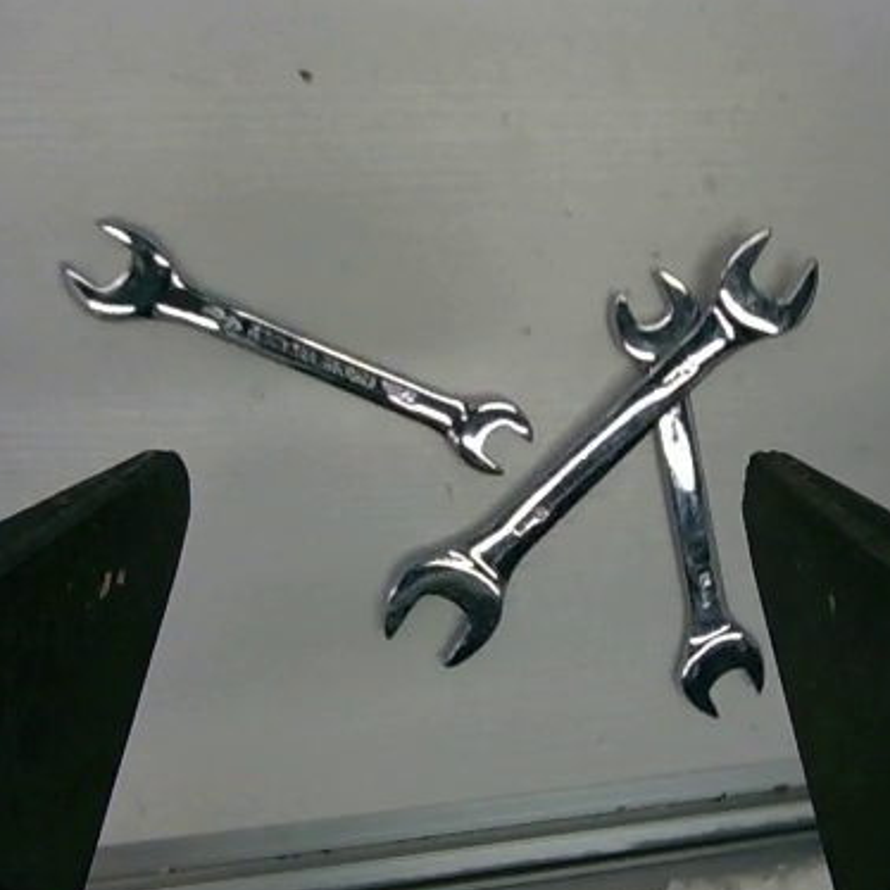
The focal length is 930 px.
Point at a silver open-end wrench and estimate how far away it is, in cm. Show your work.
Pixel: (151, 289)
Edges: (122, 274), (489, 432)
Size in the image = √((489 − 122)² + (432 − 274)²) = 400 px
True size ≈ 12.0 cm
Distance from the camera = focal length × true size / size in the image = 930 × 12.0 / 400 = 27.9 cm
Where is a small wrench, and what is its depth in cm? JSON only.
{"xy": [717, 646], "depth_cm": 32.3}
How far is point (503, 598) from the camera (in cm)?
30.5
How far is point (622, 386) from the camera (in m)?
0.31
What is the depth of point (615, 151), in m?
0.29
